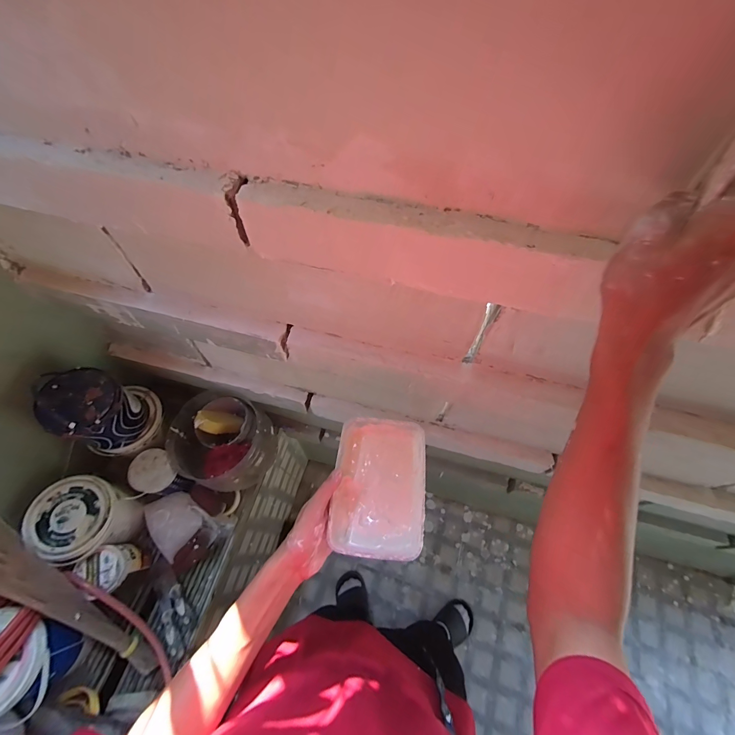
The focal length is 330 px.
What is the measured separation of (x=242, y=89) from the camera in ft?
1.022

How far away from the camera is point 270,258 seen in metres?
0.424

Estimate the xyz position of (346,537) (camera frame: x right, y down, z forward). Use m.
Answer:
(-0.026, 0.215, 0.419)

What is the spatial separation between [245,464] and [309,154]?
0.713 meters

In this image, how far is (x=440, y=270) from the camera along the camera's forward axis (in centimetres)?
36.6

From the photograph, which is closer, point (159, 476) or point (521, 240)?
point (521, 240)

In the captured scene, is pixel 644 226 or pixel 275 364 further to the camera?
pixel 275 364

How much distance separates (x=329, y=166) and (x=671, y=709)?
1.935m

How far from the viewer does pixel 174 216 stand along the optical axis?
40.8cm

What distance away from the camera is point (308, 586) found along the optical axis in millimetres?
1277

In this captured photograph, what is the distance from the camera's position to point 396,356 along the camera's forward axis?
58.6 centimetres

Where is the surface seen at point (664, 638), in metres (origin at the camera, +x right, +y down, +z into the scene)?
(1.114, 1.018, 1.248)

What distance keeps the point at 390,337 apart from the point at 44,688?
3.100ft

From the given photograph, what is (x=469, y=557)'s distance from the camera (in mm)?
1368

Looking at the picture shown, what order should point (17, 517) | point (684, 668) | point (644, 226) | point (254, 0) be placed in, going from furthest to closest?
1. point (684, 668)
2. point (17, 517)
3. point (254, 0)
4. point (644, 226)

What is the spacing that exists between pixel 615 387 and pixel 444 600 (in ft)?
4.482

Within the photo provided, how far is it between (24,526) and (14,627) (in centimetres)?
19.2

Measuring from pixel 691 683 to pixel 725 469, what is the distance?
1.103m

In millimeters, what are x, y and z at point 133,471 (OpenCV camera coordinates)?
(-590, 260, 836)

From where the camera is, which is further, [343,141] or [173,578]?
[173,578]

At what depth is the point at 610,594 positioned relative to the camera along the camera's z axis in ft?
0.881

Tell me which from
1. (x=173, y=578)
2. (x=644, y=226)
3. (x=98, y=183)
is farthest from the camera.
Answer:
(x=173, y=578)

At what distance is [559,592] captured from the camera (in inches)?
10.96
